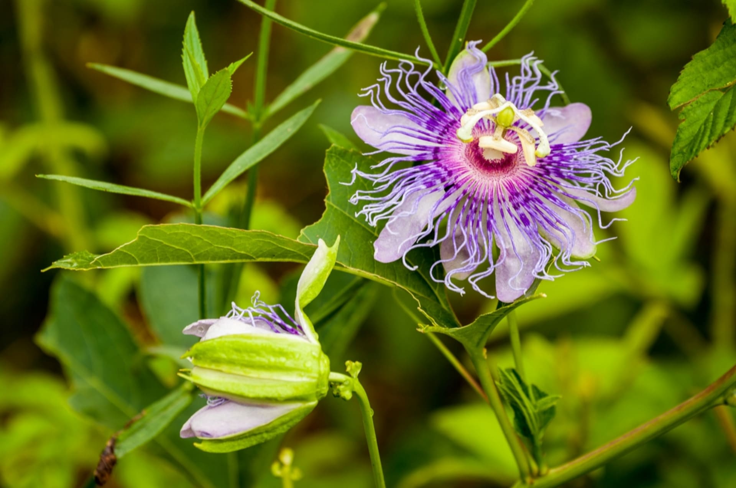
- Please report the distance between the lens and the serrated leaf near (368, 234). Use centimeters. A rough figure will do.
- 29 centimeters
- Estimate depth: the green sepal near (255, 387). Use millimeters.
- 252 millimeters
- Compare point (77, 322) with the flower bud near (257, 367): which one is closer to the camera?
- the flower bud near (257, 367)
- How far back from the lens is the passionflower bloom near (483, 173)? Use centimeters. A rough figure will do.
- 30 centimeters
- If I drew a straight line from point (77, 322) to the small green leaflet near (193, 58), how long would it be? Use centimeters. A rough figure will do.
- 12 centimeters
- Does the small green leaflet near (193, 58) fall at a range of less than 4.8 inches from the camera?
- no
